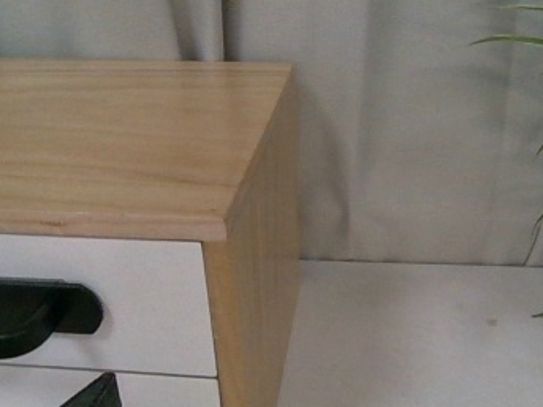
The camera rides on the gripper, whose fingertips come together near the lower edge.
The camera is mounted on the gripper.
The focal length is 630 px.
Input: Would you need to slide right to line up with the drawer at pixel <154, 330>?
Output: No.
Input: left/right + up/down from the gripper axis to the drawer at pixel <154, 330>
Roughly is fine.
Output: 9 cm left, 12 cm down.
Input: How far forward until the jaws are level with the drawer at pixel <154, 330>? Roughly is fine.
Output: ~17 cm.
